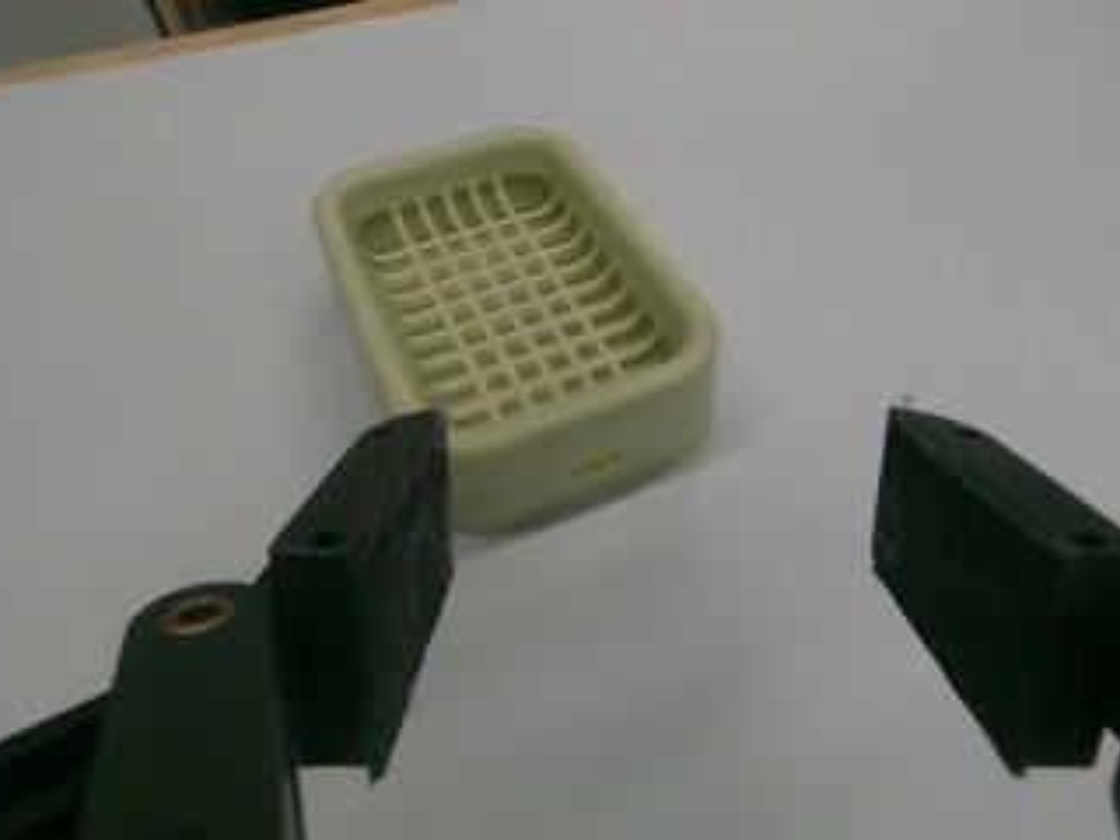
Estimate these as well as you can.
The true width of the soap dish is 84 mm.
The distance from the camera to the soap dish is 213 mm.
